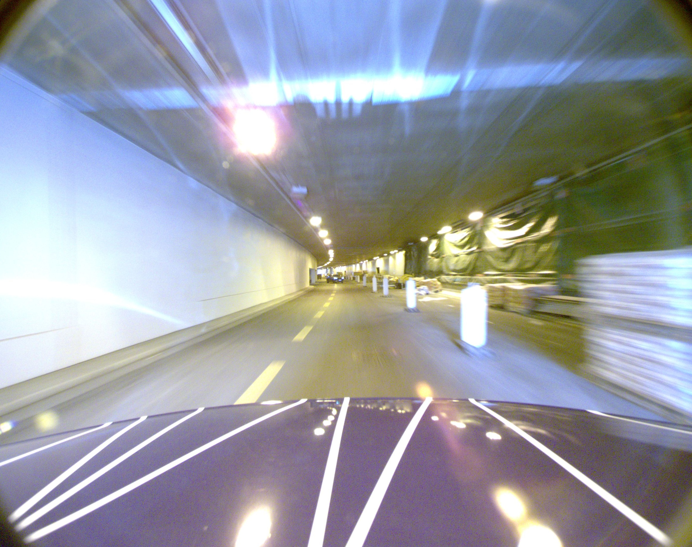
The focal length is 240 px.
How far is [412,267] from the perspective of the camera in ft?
88.3

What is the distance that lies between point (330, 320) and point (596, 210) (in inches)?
342

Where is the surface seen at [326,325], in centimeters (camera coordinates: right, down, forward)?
(-69, 160, 798)

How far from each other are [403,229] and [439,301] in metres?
5.56

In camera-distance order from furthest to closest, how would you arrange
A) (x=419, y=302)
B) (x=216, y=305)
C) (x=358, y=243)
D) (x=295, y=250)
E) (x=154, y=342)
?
1. (x=358, y=243)
2. (x=295, y=250)
3. (x=419, y=302)
4. (x=216, y=305)
5. (x=154, y=342)

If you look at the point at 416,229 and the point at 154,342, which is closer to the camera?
the point at 154,342

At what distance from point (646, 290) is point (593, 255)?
628cm

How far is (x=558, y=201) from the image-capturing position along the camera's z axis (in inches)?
325

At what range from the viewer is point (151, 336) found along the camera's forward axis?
18.6 feet

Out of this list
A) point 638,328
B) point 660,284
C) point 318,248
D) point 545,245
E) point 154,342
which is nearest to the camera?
point 660,284

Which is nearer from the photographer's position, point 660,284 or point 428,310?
point 660,284

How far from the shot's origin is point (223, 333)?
7192 mm

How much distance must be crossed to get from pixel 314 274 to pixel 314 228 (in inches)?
1055

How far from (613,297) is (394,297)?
42.4 feet

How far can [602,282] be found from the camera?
2901 millimetres

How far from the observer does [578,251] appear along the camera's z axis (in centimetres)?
762

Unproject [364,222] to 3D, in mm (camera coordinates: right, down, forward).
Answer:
(927, -2923, 13157)

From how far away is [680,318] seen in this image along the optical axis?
2.25 meters

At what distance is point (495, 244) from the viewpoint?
11845mm

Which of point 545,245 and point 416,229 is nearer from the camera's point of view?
point 545,245

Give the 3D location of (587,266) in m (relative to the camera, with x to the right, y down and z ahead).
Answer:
(7.22, -0.29, 7.31)

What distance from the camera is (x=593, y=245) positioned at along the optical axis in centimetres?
715

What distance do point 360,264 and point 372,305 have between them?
2152 inches
